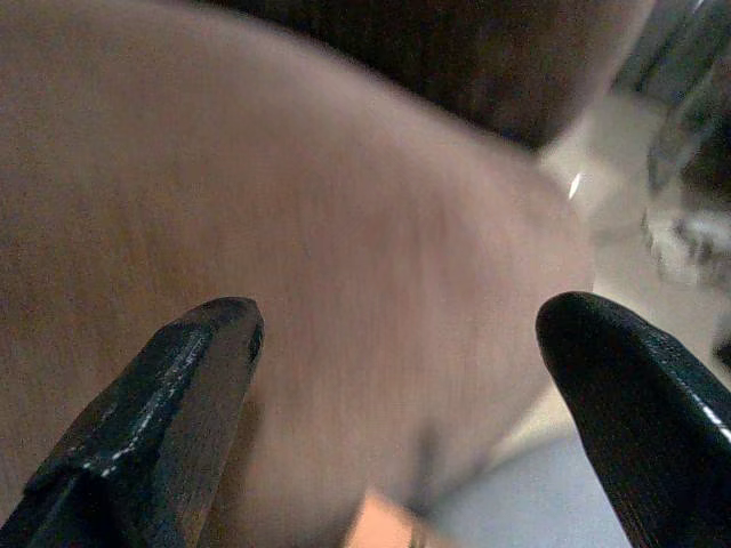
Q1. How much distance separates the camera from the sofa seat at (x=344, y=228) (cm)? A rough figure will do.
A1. 20

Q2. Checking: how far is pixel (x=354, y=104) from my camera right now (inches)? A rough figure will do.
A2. 12

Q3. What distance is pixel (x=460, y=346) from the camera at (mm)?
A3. 201

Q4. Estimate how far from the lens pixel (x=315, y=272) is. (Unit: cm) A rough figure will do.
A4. 18

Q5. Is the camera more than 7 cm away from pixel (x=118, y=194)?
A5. Yes

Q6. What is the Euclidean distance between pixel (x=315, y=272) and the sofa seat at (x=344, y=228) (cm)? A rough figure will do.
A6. 3

